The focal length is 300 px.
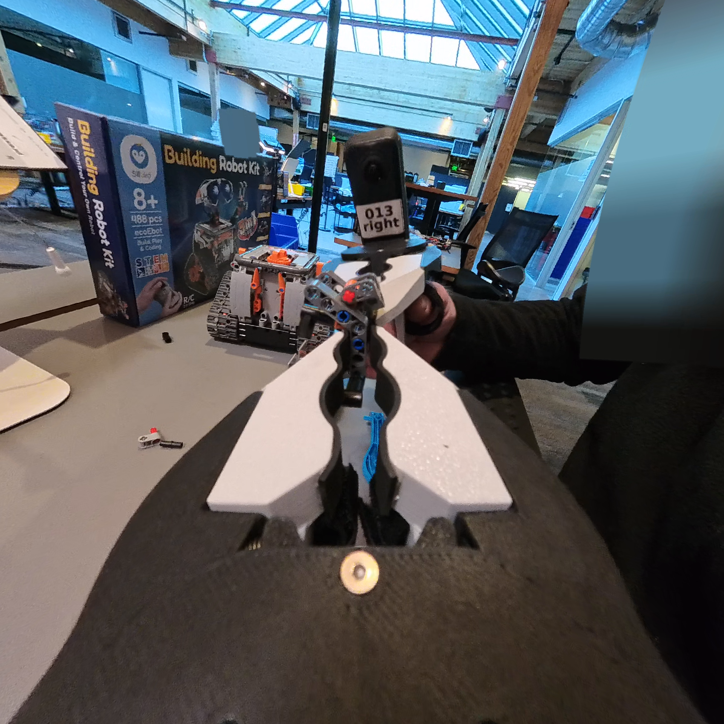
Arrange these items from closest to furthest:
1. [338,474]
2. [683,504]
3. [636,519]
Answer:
[338,474] < [683,504] < [636,519]

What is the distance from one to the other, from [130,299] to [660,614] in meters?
0.558

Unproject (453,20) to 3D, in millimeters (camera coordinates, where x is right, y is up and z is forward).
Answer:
(1495, 5604, 4985)

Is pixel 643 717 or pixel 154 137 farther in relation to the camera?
pixel 154 137

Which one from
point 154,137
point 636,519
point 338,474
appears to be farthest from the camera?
point 154,137

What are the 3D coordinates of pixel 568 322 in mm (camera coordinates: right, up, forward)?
(251, 48, 370)

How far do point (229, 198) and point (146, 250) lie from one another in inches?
6.58

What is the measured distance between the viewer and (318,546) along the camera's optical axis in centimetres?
20.5

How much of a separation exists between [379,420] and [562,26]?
6027 mm

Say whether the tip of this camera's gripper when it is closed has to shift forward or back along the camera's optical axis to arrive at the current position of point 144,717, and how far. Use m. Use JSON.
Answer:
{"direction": "back", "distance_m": 0.115}

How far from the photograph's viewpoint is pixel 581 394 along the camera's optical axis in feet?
7.074

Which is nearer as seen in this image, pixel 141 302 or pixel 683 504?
pixel 683 504

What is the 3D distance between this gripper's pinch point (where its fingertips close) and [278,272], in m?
0.256

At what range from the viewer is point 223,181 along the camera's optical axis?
0.450 m

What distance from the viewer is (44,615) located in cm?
15.4

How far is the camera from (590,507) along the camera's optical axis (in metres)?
0.266

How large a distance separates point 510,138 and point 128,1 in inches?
257.98

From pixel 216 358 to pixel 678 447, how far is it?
1.439 feet

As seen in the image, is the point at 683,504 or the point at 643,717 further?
the point at 683,504

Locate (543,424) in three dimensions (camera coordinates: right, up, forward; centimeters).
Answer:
(104.9, -36.2, 175.1)

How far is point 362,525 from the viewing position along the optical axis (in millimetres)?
224

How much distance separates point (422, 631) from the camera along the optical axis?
43 mm

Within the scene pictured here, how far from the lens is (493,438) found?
0.255 ft

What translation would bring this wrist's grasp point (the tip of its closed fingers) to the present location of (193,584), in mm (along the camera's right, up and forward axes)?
(-27, -51, -104)

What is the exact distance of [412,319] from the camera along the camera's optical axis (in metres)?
0.261

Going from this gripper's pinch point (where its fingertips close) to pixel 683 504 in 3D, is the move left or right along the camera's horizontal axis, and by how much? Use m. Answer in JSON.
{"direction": "right", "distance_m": 0.206}

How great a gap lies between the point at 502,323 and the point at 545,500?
31.5 cm
